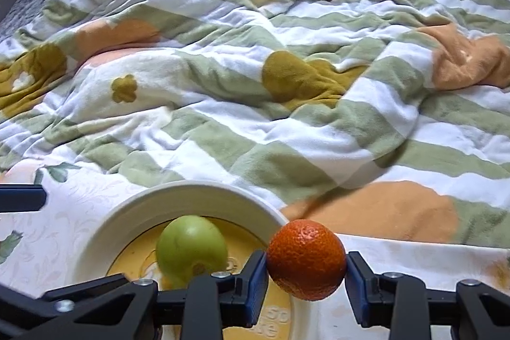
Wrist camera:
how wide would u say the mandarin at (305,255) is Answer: 1.2 inches.
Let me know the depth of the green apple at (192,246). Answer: 8.8 inches.
